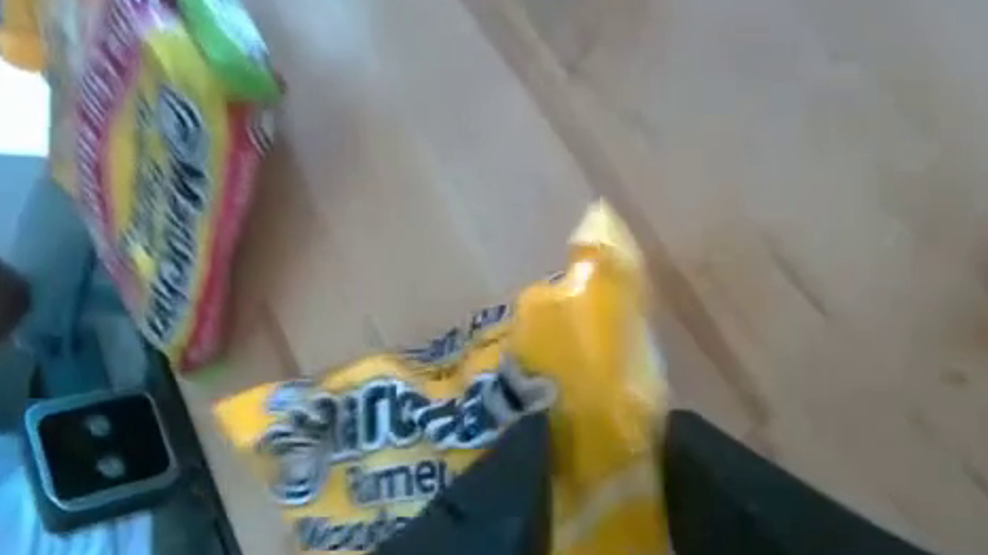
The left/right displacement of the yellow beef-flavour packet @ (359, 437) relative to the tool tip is 5 cm to the left.
